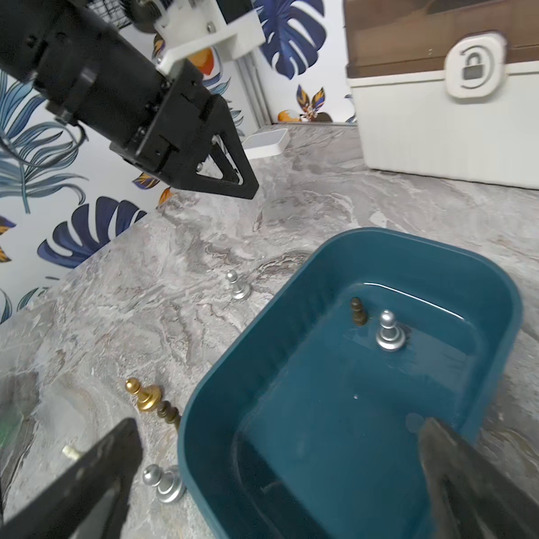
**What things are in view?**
Teal container, pawn-like pieces, black robot gripper, white box with brown lid, leaf-patterned backdrop, marbled surface

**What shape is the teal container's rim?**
The rim is a rectangle with rounded corners.

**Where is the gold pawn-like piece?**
The gold piece is on the marbled surface, next to the teal container.

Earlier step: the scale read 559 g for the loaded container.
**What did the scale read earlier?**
The scale read 559 g.

**How far in front of the end effector tip, along its axis, is the spot at x=518, y=130? Measure in centimetres.**
28 centimeters

